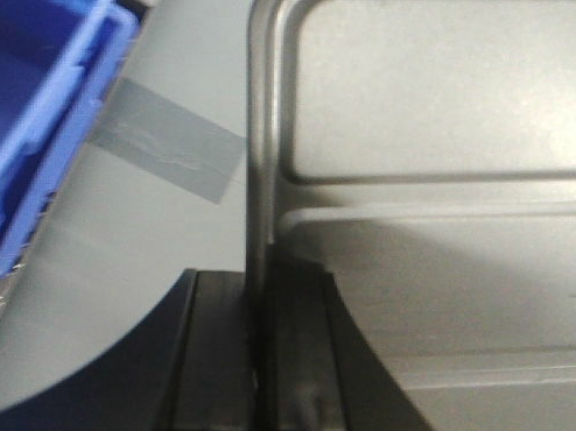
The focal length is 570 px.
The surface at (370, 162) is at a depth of 120 mm.
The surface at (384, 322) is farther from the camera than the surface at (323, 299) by 39 mm.
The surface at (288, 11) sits 105 mm from the camera.
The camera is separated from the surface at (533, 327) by 150 mm.
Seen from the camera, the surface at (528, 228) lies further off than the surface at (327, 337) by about 48 mm.
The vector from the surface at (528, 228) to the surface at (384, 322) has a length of 38 mm.
